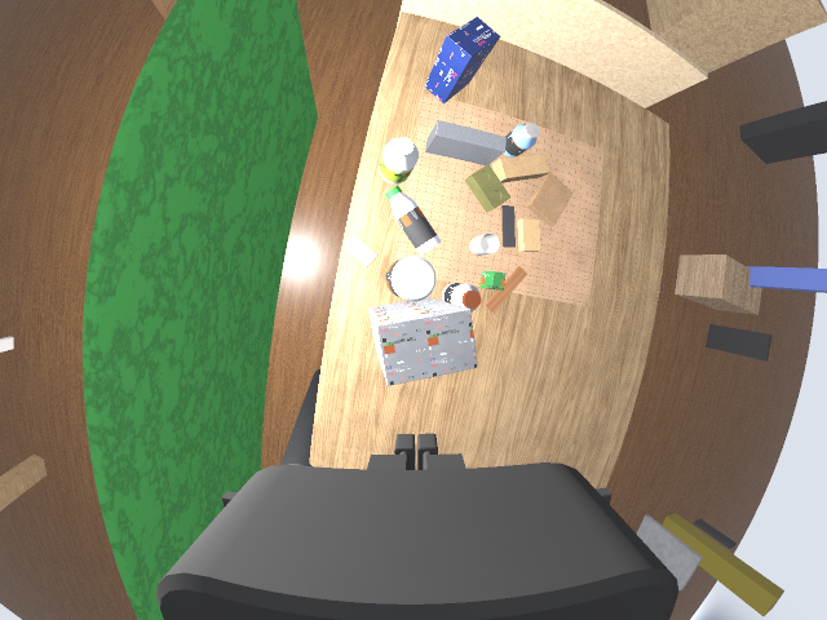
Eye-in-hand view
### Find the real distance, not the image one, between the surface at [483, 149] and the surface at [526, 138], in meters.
0.09 metres

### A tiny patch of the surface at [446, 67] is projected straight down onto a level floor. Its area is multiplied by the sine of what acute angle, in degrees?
0°

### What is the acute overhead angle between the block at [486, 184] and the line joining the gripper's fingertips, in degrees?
55°

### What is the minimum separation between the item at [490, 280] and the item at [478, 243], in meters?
0.03 metres

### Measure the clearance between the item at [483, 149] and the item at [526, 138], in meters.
0.03 metres

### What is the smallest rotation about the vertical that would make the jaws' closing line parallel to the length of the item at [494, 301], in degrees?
46°

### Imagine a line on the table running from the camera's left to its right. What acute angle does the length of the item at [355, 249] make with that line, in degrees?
43°

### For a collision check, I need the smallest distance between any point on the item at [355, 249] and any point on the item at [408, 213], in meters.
0.06 metres

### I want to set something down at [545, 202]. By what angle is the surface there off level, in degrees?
0°

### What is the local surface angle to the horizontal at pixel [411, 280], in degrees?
0°

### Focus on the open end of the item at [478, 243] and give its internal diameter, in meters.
0.04 metres

